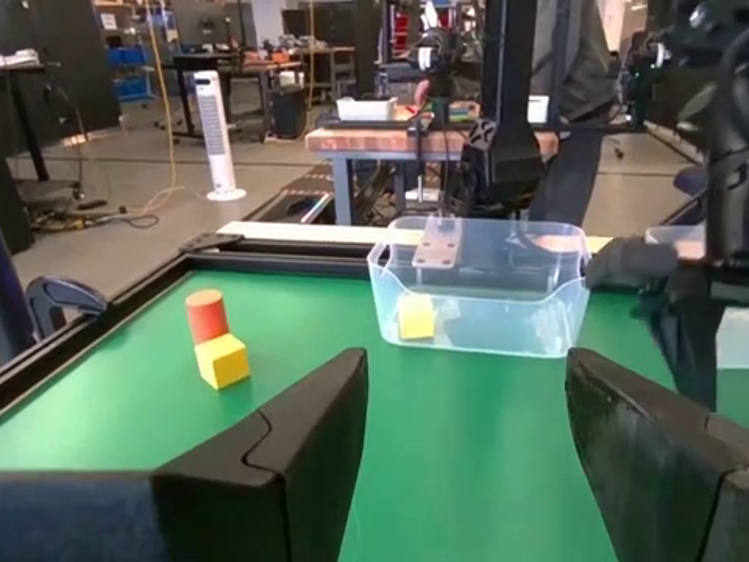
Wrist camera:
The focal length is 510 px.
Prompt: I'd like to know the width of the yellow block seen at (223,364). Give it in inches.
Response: approx. 1.5in

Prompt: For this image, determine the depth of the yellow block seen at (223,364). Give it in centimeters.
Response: approx. 40.1cm

